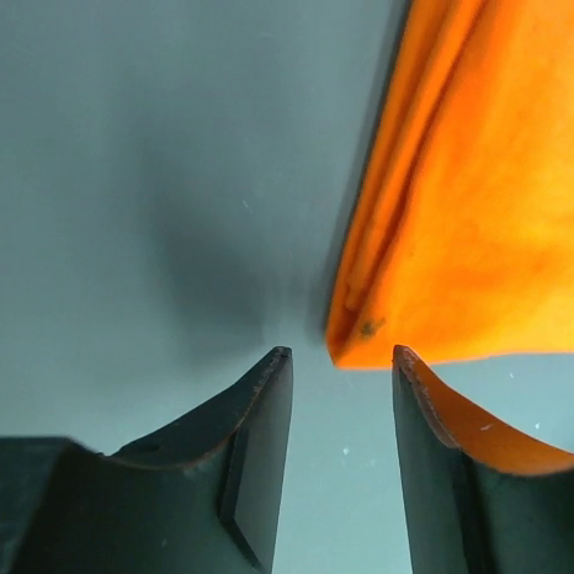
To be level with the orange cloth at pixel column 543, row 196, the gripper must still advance 6.8 centimeters.
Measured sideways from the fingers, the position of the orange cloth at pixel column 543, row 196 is 7.8 centimeters right.
